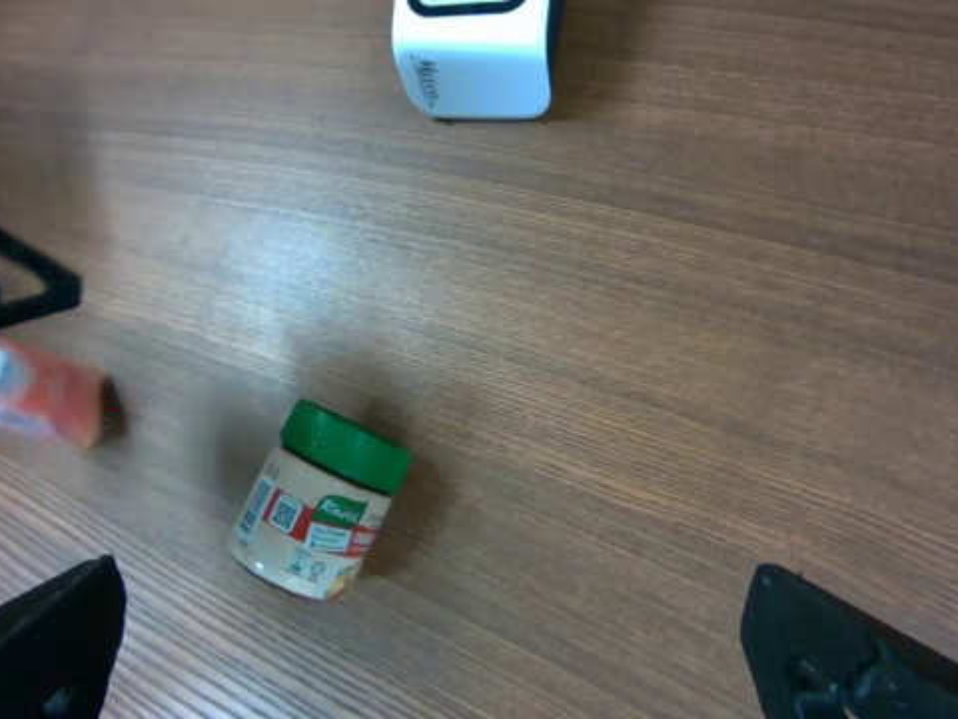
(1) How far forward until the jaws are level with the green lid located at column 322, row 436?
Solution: About 7.4 in.
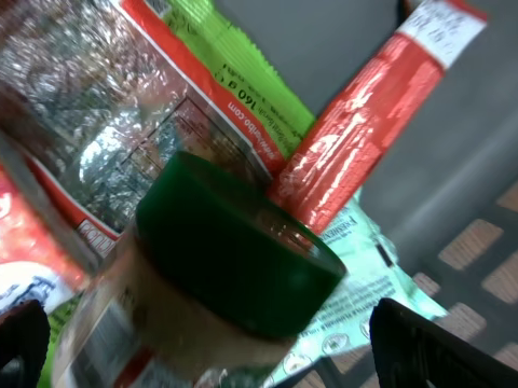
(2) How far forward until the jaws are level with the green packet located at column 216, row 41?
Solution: About 3.2 in.
